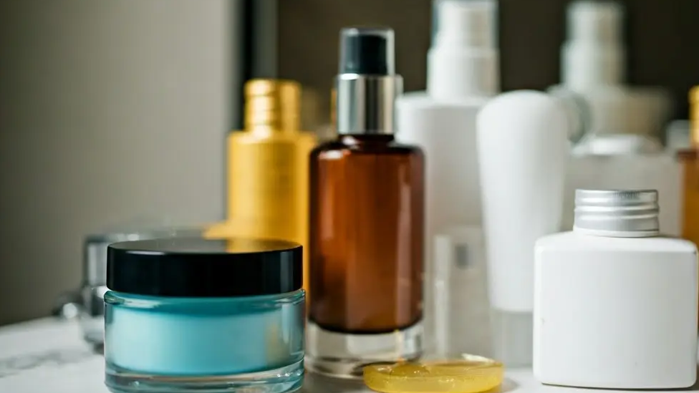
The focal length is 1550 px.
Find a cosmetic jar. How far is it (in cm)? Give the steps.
Pixel: (203, 319)
Edge pixels: (104, 319), (304, 318)
Size in the image = sqrt((304 - 104)^2 + (319 - 318)^2) = 200 px
True size: about 7.1 cm
Distance from the camera = focal length * true size / size in the image = 1550 * 7.1 / 200 = 55.0 cm
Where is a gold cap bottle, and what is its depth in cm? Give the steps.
Pixel: (268, 170)
Edge pixels: (255, 249), (277, 80)
Size in the image = sqrt((277 - 255)^2 + (249 - 80)^2) = 170 px
True size: about 7.3 cm
Distance from the camera = focal length * true size / size in the image = 1550 * 7.3 / 170 = 66.6 cm
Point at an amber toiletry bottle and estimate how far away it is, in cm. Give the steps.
Pixel: (364, 222)
Edge pixels: (359, 374), (369, 30)
Size in the image = sqrt((369 - 359)^2 + (374 - 30)^2) = 344 px
True size: about 13.3 cm
Distance from the camera = focal length * true size / size in the image = 1550 * 13.3 / 344 = 59.9 cm
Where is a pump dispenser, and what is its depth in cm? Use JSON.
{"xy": [455, 169], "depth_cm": 63.7}
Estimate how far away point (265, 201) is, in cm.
66.4
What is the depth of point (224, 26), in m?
0.848
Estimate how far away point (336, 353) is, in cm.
60.2
